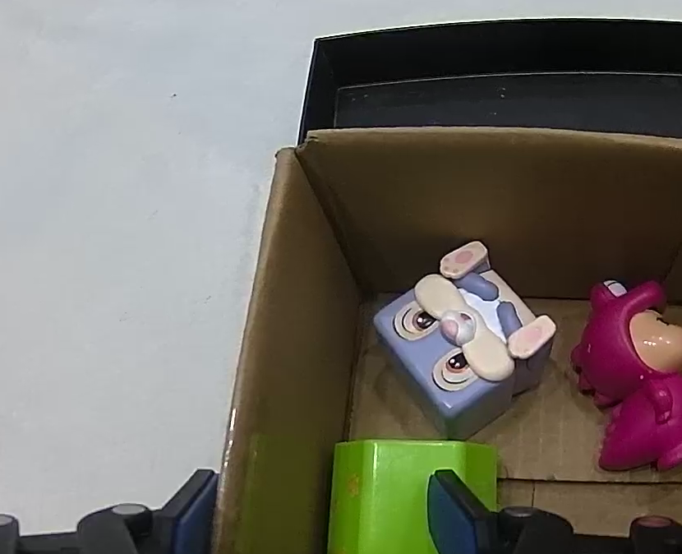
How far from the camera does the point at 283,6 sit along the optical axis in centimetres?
35.0

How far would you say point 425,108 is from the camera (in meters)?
0.283

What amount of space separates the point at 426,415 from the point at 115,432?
0.437 feet

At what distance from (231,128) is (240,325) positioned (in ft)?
0.373

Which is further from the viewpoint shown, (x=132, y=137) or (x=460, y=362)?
(x=132, y=137)

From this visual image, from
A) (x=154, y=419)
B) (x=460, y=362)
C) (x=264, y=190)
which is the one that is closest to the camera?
(x=460, y=362)

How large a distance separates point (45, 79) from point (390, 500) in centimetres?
37.3

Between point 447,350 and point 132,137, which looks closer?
point 447,350

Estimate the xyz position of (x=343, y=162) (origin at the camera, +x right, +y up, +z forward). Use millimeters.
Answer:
(1, 32, 170)

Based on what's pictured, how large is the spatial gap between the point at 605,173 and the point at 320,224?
8.6 centimetres

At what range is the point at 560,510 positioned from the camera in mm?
189

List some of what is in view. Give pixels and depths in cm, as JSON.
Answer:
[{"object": "black tray", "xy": [579, 53], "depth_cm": 26.2}, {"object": "purple rabbit cube", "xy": [462, 356], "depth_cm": 17.8}, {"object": "green plug adapter", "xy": [386, 530], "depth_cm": 15.4}, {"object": "white table", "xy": [45, 201], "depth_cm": 31.9}, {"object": "cardboard box", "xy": [244, 381], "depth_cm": 13.9}]

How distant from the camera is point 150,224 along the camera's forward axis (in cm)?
29.1

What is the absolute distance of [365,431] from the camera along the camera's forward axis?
8.35 inches

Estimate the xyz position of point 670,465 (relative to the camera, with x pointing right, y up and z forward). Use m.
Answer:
(0.103, -0.056, 0.163)

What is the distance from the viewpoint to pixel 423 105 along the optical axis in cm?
28.3

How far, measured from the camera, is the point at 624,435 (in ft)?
0.571

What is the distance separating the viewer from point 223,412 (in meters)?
0.236
